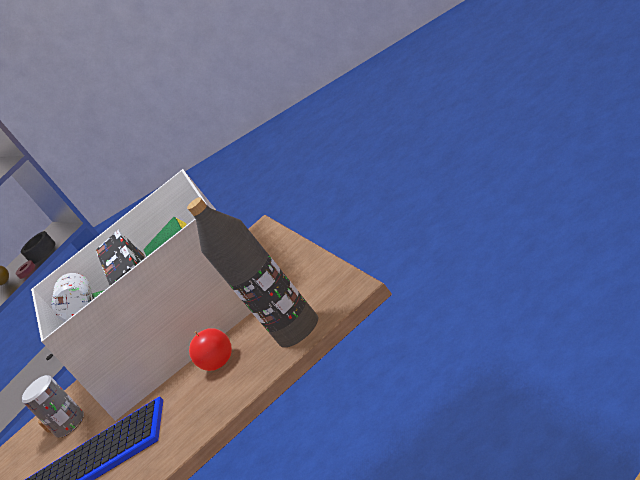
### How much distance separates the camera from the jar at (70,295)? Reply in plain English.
About 8.7 feet.

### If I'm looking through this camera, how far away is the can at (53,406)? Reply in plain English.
8.7 feet from the camera.

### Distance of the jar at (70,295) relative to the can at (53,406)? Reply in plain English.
Roughly 0.7 feet.

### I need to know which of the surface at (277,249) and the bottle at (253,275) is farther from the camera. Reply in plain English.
The surface at (277,249), it's more distant.

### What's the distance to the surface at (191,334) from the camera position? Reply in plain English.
I'd say 8.5 feet.

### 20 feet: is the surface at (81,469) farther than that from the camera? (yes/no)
no

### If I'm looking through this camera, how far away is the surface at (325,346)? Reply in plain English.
Roughly 7.8 feet.

